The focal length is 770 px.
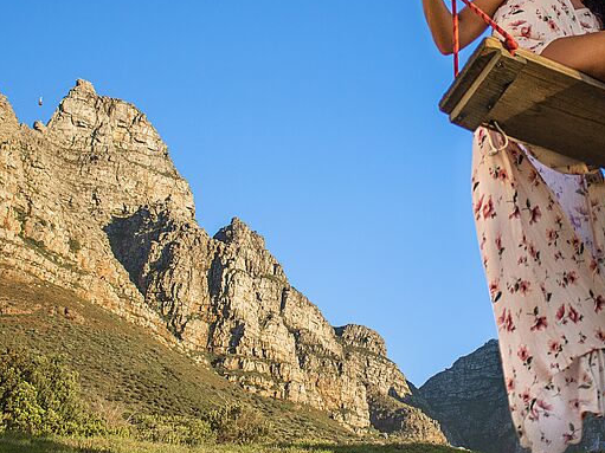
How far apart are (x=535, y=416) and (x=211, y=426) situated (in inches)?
1371

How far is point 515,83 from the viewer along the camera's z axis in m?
3.38

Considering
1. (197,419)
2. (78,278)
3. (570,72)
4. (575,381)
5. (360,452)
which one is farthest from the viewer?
(78,278)

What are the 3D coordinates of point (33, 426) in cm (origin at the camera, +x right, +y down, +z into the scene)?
(-893, 672, 2663)

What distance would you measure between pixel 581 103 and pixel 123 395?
49524 mm

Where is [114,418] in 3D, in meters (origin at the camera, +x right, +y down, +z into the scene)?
(-9.41, 9.68, 39.67)

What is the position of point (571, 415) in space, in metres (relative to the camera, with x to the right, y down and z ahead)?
(1.51, 1.06, 4.16)

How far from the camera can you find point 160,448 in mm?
26537

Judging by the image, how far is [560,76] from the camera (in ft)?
11.0

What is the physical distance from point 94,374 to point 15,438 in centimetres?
3104

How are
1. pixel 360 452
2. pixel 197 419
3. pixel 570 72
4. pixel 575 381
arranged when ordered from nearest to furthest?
1. pixel 570 72
2. pixel 575 381
3. pixel 360 452
4. pixel 197 419

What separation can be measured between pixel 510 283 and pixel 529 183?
23.6 inches

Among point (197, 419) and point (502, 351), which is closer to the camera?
point (502, 351)

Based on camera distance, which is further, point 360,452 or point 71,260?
point 71,260

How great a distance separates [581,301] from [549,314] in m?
0.21

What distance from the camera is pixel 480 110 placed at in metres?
3.63

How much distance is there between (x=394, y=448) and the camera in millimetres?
35329

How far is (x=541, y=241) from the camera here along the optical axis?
4.41m

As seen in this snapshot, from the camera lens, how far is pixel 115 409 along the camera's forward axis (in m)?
43.5

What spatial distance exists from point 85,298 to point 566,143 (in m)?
73.4

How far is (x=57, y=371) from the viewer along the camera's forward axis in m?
30.3

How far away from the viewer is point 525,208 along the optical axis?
444cm

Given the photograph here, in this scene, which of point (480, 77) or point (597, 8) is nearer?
point (480, 77)
